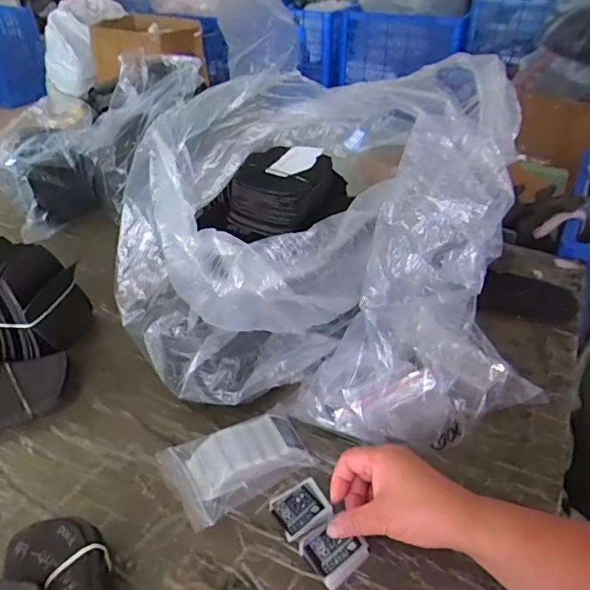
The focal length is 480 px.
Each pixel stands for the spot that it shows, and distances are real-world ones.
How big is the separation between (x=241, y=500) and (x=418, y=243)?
291mm

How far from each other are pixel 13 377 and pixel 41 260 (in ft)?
0.469

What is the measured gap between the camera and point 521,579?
35.3 cm

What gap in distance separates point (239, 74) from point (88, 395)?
1.303 feet

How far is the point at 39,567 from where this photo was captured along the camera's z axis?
35.8 centimetres

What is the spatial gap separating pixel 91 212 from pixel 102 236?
3.66 inches

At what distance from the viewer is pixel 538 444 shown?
0.498 m

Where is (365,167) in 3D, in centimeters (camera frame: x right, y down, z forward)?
(12.1, -21.6, 81.6)

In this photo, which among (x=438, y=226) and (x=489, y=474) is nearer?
(x=438, y=226)

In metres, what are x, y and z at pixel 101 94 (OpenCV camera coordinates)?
(-0.523, -0.540, 1.297)

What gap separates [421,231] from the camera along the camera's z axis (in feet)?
1.386

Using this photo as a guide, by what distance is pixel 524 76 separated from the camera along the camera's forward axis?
2360 millimetres

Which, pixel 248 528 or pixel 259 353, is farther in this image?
pixel 259 353

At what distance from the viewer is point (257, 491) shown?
1.536 feet

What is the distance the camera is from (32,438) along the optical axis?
0.522m

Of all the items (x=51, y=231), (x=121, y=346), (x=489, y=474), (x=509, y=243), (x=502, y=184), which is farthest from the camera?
(x=51, y=231)

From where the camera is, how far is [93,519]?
0.444 meters

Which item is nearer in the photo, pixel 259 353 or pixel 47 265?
pixel 259 353

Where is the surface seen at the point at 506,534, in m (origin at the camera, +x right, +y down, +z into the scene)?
(0.156, 0.176, 0.354)

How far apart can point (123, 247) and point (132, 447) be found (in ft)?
0.753

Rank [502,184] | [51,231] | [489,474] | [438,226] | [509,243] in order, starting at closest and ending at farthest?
1. [438,226]
2. [489,474]
3. [502,184]
4. [509,243]
5. [51,231]

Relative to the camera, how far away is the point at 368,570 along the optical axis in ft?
1.338

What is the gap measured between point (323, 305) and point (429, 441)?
0.570ft
